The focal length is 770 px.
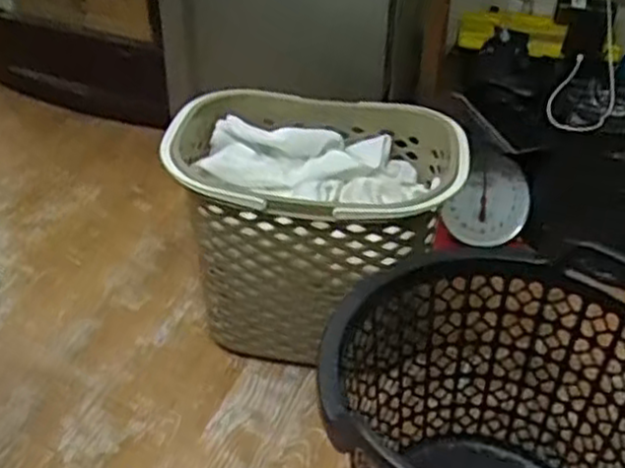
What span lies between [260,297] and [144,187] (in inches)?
25.22

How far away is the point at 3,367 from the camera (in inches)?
53.20

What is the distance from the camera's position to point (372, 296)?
1055 mm

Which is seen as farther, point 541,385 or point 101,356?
point 101,356

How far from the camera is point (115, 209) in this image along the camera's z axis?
69.19 inches

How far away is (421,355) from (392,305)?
0.110 metres

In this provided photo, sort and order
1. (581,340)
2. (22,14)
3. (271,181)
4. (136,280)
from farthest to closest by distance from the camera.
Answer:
(22,14), (136,280), (271,181), (581,340)

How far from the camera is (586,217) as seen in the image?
5.157ft

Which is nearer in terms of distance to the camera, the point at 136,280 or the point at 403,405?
the point at 403,405

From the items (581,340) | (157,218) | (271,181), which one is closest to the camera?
(581,340)

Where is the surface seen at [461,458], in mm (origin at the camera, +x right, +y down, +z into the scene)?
(237, 357, 1235)

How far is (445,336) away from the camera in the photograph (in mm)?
1132

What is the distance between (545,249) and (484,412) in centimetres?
55.5

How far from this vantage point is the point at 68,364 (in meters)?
1.364

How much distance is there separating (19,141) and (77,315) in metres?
0.708

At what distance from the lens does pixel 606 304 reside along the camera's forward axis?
1.034 metres

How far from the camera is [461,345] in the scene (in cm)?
114.7

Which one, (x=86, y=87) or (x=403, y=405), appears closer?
(x=403, y=405)

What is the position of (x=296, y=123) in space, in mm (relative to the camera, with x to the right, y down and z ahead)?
(-30, -201, 1391)

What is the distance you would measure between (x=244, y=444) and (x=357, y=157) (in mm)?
520

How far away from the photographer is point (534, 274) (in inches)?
42.39

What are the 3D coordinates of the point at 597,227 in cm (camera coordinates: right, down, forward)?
(59.1, -1.4, 158.9)

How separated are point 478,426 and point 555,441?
117mm
